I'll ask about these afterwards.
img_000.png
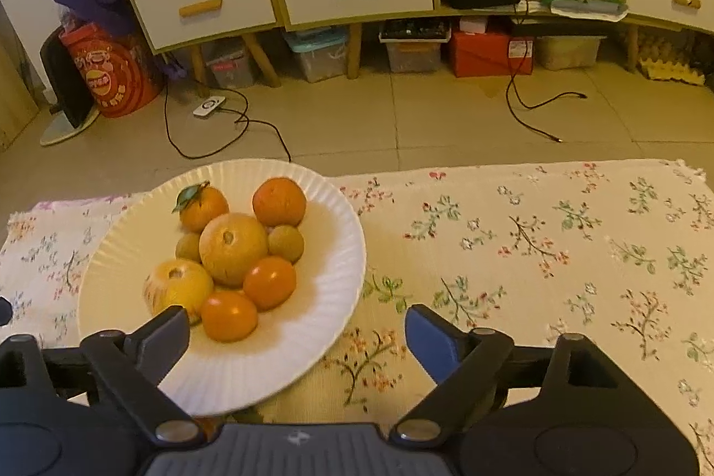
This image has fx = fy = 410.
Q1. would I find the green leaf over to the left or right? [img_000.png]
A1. left

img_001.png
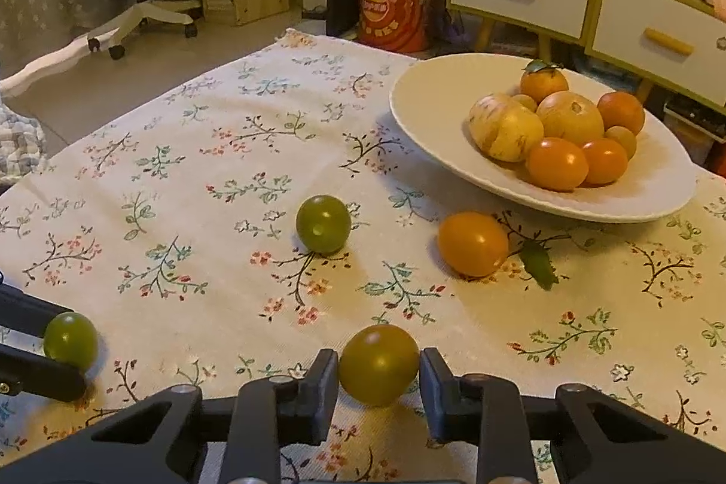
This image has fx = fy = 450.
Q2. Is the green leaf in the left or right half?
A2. right

